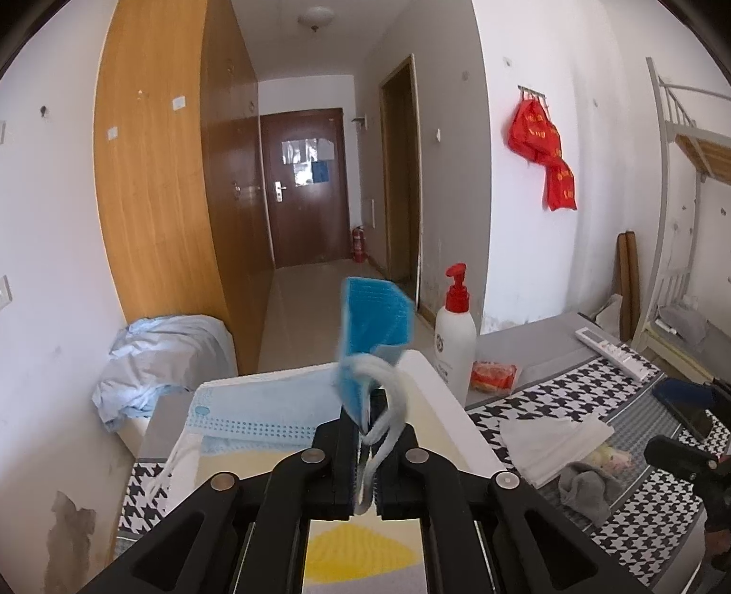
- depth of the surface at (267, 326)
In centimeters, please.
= 224.3
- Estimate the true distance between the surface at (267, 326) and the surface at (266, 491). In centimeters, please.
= 232.0
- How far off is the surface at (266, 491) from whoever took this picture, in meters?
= 0.058
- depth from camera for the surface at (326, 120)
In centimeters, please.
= 316.8
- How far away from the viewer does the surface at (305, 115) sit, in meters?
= 3.084
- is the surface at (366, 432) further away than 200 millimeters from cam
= no
